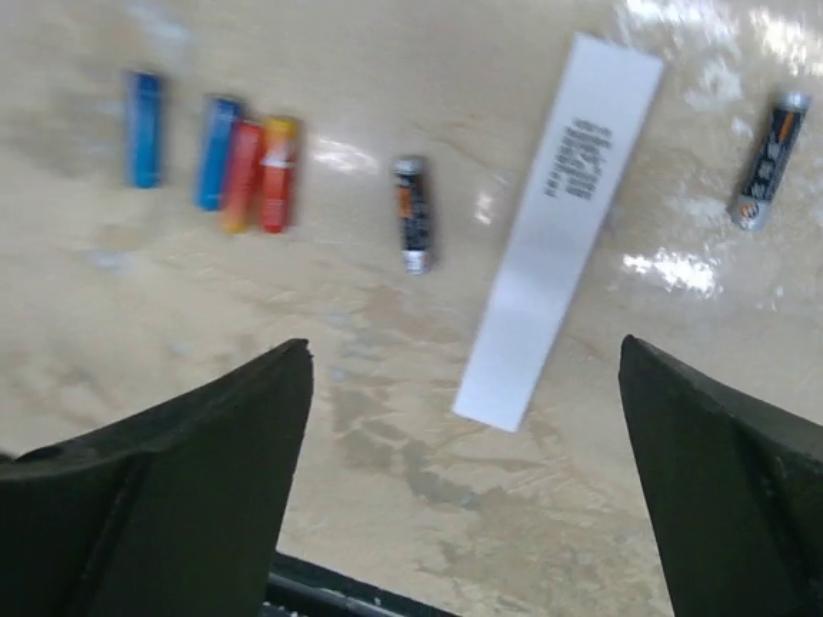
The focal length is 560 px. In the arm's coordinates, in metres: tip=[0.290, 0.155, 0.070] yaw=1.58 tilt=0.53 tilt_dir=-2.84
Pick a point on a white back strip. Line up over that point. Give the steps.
White back strip: pixel (610, 82)
Going straight down, the gripper lands at: (494, 269)
Error right in the image ~ 0.036 m
Error up in the image ~ 0.067 m
Image right, in the arm's axes = (cos(yaw), sin(yaw)) = (cos(1.58), sin(1.58)) = (-0.009, 1.000)
Image up, in the arm's axes = (-sin(yaw), cos(yaw)) = (-1.000, -0.009)
Move = error right * image right + error up * image up = 0.036 * (-0.009, 1.000) + 0.067 * (-1.000, -0.009) = (-0.067, 0.035) m
Goal = tip + move = (0.290, 0.155) + (-0.067, 0.035) = (0.223, 0.190) m
Distance to move = sqrt((-0.067)**2 + 0.035**2) = 0.076 m
Already lined up (within 0.02 m)? 0.076 >= 0.02, so no
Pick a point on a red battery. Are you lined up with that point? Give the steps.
Red battery: pixel (280, 130)
Going straight down, the gripper lands at: (494, 269)
Error right in the image ~ -0.075 m
Error up in the image ~ 0.050 m
Image right, in the arm's axes = (cos(yaw), sin(yaw)) = (cos(1.58), sin(1.58)) = (-0.009, 1.000)
Image up, in the arm's axes = (-sin(yaw), cos(yaw)) = (-1.000, -0.009)
Move = error right * image right + error up * image up = -0.075 * (-0.009, 1.000) + 0.050 * (-1.000, -0.009) = (-0.049, -0.075) m
Goal = tip + move = (0.290, 0.155) + (-0.049, -0.075) = (0.241, 0.080) m
Distance to move = sqrt((-0.049)**2 + (-0.075)**2) = 0.090 m
Lined up (within 0.02 m)? 0.090 >= 0.02, so no
